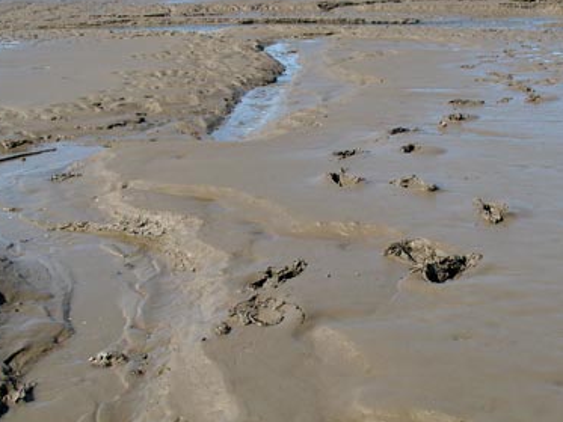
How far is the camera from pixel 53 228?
6338 mm

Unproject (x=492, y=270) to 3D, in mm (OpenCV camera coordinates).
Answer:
(1302, 369, 4618)

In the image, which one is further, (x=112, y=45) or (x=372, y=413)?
(x=112, y=45)

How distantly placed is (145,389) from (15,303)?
59.8 inches

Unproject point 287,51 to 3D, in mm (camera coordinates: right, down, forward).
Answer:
(131, -3329, 15920)

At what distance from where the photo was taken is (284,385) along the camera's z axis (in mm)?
3695

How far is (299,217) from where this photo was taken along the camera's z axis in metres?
5.81

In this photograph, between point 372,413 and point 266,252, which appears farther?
point 266,252

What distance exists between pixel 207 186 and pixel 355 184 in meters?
1.32

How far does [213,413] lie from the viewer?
3.53m

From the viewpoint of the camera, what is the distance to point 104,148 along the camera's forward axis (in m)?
8.78

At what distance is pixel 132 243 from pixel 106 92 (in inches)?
230

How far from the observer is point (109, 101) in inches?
423

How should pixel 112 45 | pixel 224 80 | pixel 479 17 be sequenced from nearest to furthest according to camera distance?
pixel 224 80 → pixel 112 45 → pixel 479 17

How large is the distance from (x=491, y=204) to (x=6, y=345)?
11.3 feet

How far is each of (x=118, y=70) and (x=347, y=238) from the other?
864 centimetres

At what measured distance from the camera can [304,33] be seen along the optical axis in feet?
59.1

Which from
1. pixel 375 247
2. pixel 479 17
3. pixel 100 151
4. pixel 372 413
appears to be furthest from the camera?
pixel 479 17

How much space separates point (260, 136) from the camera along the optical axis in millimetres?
8861

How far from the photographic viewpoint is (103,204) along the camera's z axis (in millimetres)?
6763

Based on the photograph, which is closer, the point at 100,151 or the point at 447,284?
the point at 447,284

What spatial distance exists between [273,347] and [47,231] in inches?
115

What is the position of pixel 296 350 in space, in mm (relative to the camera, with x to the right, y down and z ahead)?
(81, 731, 4017)
